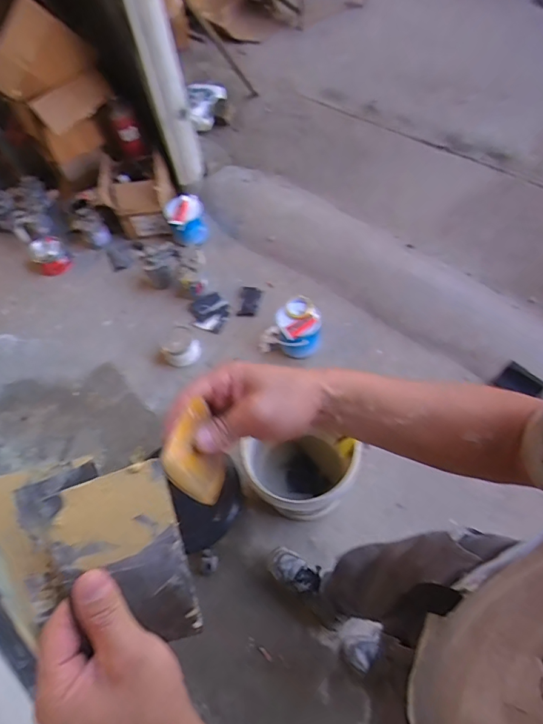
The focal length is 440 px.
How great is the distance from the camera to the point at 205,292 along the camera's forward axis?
1859mm

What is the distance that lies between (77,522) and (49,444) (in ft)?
5.001

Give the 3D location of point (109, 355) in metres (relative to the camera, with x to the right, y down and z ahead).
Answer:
(-0.664, -0.026, 1.801)

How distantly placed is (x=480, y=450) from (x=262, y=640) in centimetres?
114.6

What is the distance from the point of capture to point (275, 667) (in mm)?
1205

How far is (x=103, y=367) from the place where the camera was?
1.772m

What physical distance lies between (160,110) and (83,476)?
1856 mm

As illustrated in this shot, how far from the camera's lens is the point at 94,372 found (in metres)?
1.758

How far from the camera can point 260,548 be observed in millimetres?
1386

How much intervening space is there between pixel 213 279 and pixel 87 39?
1.014 meters

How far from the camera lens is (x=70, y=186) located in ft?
7.066

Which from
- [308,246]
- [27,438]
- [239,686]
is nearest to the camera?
[239,686]

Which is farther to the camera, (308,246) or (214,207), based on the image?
(214,207)

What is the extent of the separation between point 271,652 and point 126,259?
169.8 cm

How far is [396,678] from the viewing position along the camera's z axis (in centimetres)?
56.7

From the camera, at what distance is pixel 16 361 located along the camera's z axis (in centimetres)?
174.7

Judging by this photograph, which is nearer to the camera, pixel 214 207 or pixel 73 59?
pixel 73 59

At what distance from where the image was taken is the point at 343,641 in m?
1.215

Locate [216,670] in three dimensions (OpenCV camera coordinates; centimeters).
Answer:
(-15.1, 85.0, 120.6)

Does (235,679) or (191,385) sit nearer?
(191,385)

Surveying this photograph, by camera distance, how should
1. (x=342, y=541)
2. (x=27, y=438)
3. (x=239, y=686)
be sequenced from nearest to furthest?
(x=239, y=686)
(x=342, y=541)
(x=27, y=438)

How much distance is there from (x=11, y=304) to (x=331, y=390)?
2.055 meters

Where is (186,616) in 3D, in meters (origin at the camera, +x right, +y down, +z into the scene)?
(-0.057, 0.172, 0.296)
